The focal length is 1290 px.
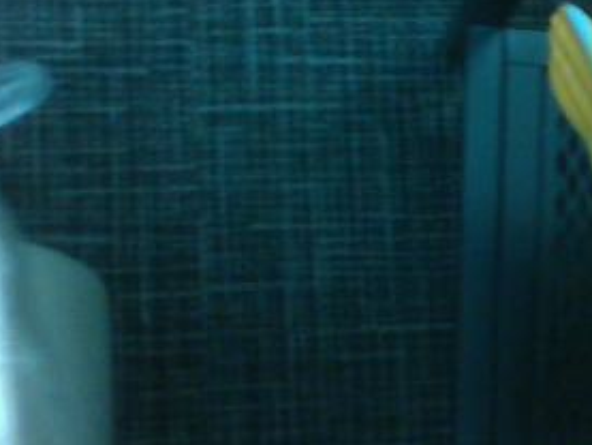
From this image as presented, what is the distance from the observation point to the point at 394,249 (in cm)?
76.9

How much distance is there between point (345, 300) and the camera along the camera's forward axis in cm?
76.7

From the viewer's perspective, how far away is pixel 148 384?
0.765m

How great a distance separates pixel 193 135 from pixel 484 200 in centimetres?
17.7

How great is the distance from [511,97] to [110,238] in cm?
24.7

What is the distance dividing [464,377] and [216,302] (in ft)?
0.493

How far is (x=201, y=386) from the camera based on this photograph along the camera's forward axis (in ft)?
2.509

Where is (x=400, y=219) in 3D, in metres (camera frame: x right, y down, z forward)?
(0.062, -0.002, 0.770)

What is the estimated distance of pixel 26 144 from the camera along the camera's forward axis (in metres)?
0.772

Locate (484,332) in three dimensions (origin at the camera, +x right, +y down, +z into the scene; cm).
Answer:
(10.6, 6.2, 73.0)

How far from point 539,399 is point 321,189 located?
0.175 metres

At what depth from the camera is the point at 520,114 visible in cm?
72.7

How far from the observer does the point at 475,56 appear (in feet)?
2.404

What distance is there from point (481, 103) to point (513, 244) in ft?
0.270

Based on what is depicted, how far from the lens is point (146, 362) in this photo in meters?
0.766

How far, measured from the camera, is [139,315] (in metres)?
0.767

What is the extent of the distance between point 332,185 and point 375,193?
1.02 inches

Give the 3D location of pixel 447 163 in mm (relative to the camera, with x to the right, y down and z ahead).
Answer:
(91, -35, 772)
